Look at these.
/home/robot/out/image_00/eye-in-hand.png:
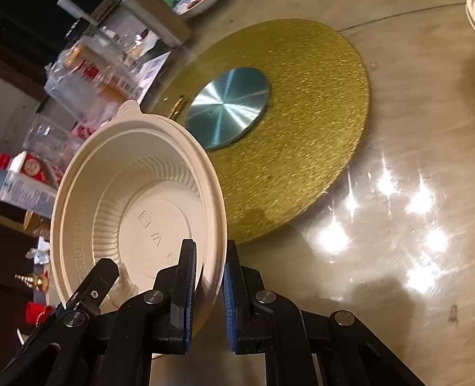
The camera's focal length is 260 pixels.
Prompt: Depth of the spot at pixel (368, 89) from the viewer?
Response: About 20.0cm.

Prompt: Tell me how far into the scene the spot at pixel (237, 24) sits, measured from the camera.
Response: About 39.9cm.

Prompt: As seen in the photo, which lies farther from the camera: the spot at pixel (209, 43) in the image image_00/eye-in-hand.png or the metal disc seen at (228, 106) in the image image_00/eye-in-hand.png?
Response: The spot at pixel (209, 43) in the image image_00/eye-in-hand.png.

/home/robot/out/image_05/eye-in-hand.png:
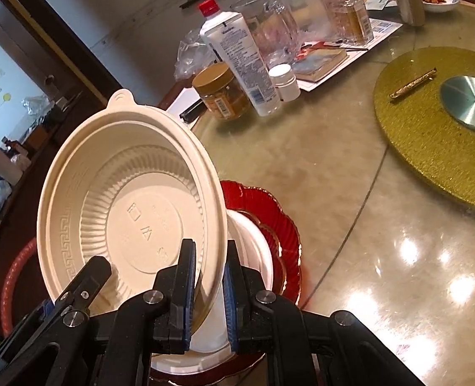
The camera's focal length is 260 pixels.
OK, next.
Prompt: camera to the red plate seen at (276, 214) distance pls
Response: About 21.4cm.

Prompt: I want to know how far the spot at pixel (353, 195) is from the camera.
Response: About 27.4cm.

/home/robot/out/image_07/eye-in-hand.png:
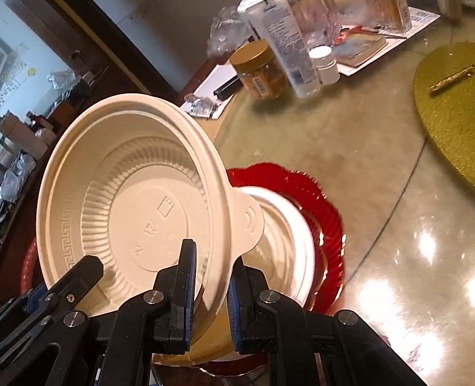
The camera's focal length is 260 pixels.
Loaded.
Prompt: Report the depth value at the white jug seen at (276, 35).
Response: About 28.4cm.

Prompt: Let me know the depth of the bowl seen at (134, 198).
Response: About 16.5cm.

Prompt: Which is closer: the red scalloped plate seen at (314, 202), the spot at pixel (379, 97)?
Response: The red scalloped plate seen at (314, 202).

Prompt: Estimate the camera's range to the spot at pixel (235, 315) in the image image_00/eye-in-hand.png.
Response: About 7.6cm.

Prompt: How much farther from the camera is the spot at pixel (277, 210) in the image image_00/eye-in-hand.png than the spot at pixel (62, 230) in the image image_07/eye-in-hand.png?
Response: 6.0cm.

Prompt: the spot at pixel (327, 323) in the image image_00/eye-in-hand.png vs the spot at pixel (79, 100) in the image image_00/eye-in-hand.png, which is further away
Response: The spot at pixel (79, 100) in the image image_00/eye-in-hand.png.

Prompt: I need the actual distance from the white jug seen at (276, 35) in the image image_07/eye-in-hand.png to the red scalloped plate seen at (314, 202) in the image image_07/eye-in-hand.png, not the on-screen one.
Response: About 22.2cm.

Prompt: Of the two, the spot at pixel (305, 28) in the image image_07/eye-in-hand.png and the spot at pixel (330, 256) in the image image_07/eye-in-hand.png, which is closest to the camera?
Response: The spot at pixel (330, 256) in the image image_07/eye-in-hand.png.

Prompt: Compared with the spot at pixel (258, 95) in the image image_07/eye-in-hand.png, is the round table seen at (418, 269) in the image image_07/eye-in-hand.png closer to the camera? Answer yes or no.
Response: Yes.

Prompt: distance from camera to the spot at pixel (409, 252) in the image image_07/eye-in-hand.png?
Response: About 20.9cm.

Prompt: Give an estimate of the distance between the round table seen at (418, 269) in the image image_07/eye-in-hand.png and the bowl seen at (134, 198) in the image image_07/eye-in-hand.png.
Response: About 25.7cm.

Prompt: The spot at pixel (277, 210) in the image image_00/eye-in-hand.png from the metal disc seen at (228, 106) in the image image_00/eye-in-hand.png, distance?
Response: About 14.0cm.

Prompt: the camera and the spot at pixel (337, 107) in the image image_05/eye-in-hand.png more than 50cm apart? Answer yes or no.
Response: No.

